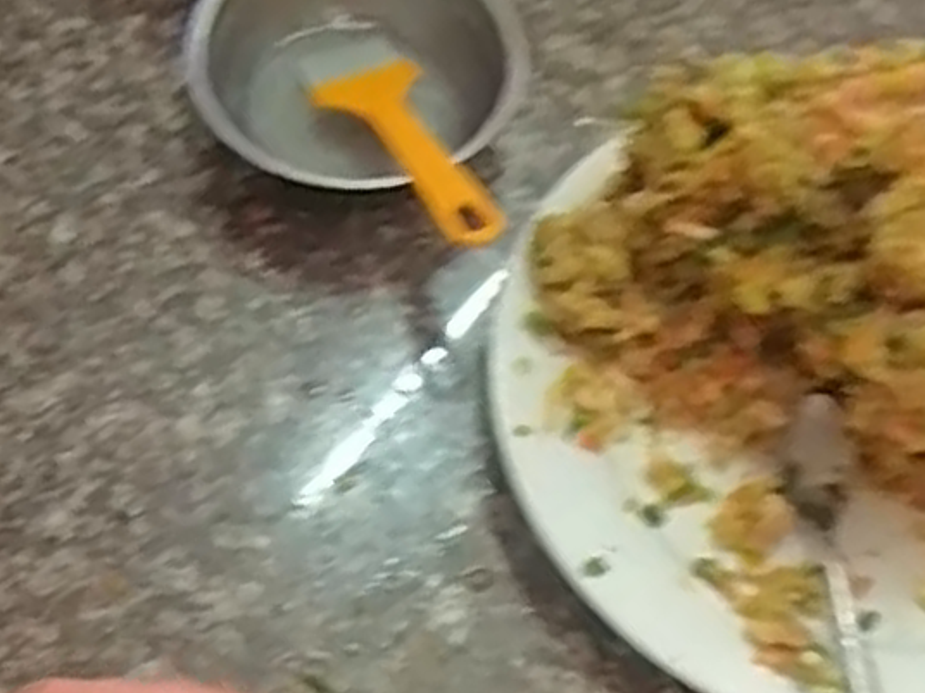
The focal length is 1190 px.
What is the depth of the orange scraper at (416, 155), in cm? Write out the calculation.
Edge pixels: (337, 77), (497, 238)
Real span ≈ 8.2 cm
Apparent span = √((497 - 337)² + (238 - 77)²) = 227 px
Distance from the camera = focal length × real span / apparent span = 1190 × 8.2 / 227 = 43.0 cm
